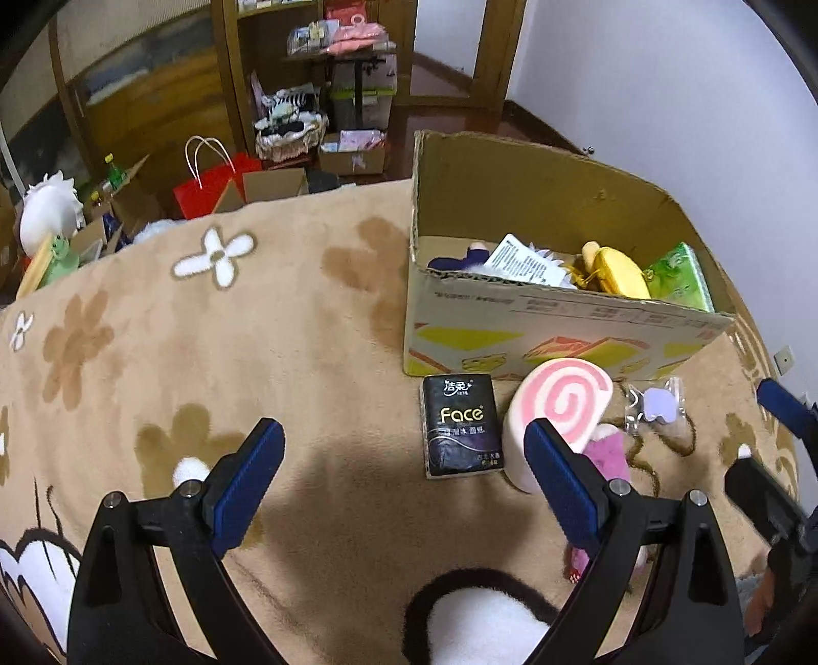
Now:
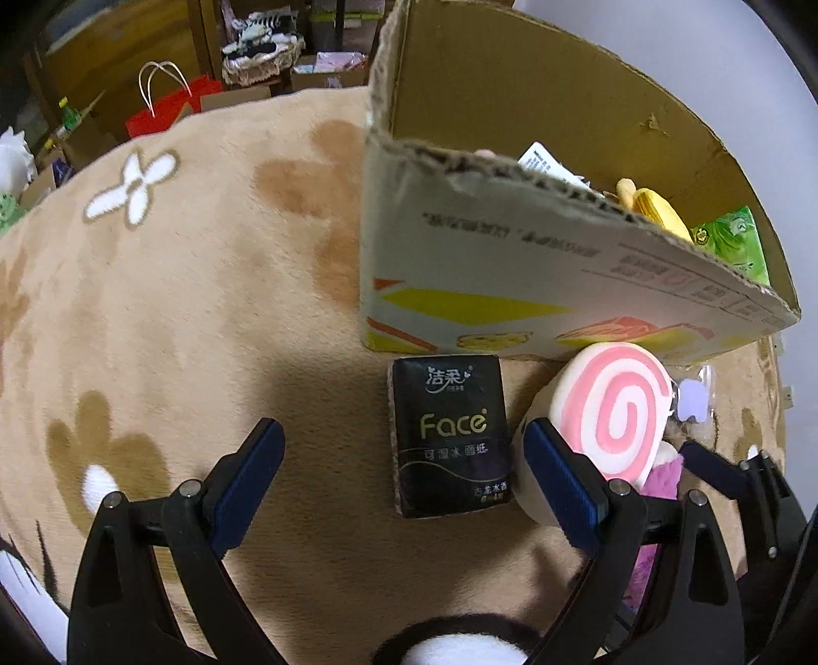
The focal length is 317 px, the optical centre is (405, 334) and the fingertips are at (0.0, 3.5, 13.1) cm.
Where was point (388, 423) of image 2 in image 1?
[421, 418]
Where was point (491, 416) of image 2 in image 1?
[486, 410]
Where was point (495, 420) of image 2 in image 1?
[489, 412]
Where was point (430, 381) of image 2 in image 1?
[446, 389]
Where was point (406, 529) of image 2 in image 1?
[433, 491]
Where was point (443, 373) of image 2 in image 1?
[454, 384]
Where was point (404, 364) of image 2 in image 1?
[430, 380]
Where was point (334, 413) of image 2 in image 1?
[385, 414]
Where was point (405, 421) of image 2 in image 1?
[431, 413]
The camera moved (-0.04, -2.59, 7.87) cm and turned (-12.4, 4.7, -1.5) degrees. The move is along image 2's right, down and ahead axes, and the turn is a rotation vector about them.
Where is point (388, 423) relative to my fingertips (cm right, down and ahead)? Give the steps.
In image 1: (421, 418)
Lens distortion: small
Corrected for the turn = (421, 418) rotated by (12.4, -4.7, 1.5) degrees = (394, 348)
Shift in y = 348 - 423 = -75 px
Pixels from centre = 348 - 334 = 14 px
Depth = (focal length · move down - pixels from centre · move ahead) / shift = (317 · (-2.59) - 14 · 7.87) / (-75) = (-821.03 - 110.18) / (-75) = -931.21 / (-75) = 12.4 cm
Right of the camera = (x - centre x) · depth / focal length = (388 - 405) · 12.4 / 317 = -0.7 cm
Down from the camera = (y - centre y) · depth / focal length = (423 - 334) · 12.4 / 317 = 3.5 cm
Offset = (right, down, depth) - fingertips = (-0.7, 3.5, 12.4) - (0.0, 3.5, 13.1) = (-0.7, 0.0, -0.7) cm
Would closing now pinch that exact spot? yes
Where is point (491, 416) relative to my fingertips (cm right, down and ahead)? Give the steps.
In image 1: (486, 410)
Lens distortion: small
Corrected for the turn = (486, 410) rotated by (12.4, -4.7, 1.5) degrees = (456, 341)
Shift in y = 341 - 416 = -75 px
Pixels from centre = 341 - 334 = 7 px
Depth = (focal length · move down - pixels from centre · move ahead) / shift = (317 · (-2.59) - 7 · 7.87) / (-75) = (-821.03 - 55.09) / (-75) = -876.12 / (-75) = 11.7 cm
Right of the camera ≈ 3.4 cm
Down from the camera ≈ 3.2 cm
Offset = (right, down, depth) - fingertips = (3.4, 3.2, 11.7) - (0.0, 3.5, 13.1) = (3.4, -0.3, -1.4) cm
Would closing now pinch that exact spot? maybe
